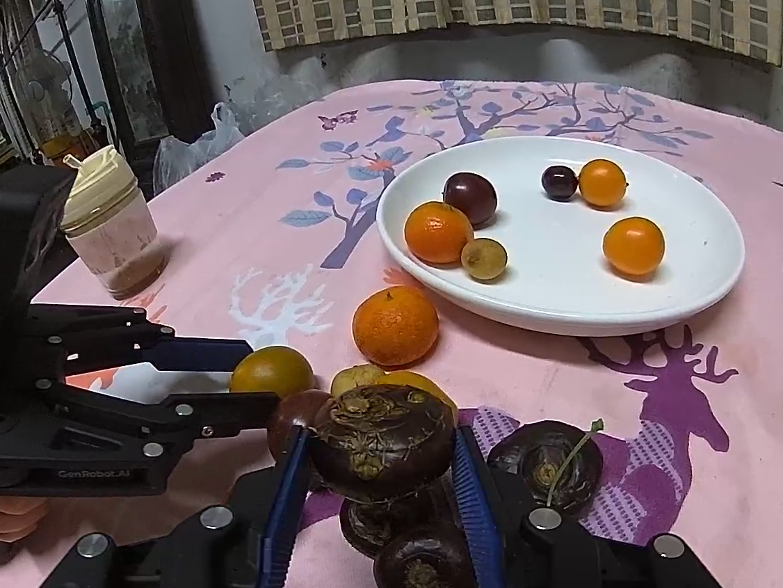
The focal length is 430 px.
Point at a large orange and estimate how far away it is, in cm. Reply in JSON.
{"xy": [394, 327], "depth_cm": 20.9}
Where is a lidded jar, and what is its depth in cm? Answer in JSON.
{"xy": [112, 223], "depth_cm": 29.4}
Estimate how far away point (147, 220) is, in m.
0.331
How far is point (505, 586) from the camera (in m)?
0.062
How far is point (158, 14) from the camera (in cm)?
105.3
